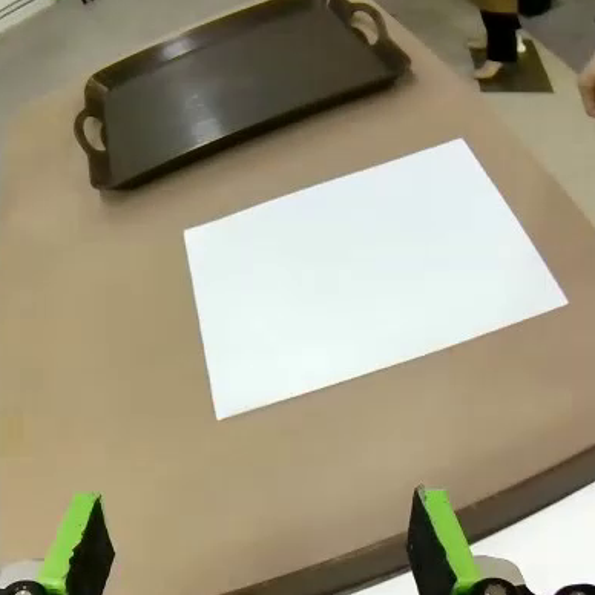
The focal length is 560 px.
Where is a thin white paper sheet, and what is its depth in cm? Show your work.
Location: (330, 284)
Edge pixels: (199, 326), (517, 222)
Size in the image = √((517 - 199)² + (326 - 222)²) = 335 px
Actual size ≈ 29.9 cm
Depth = focal length · actual size / size in the image = 560 · 29.9 / 335 = 50.0 cm
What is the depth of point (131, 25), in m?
3.020
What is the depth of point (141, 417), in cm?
45.6
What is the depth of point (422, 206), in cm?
48.7
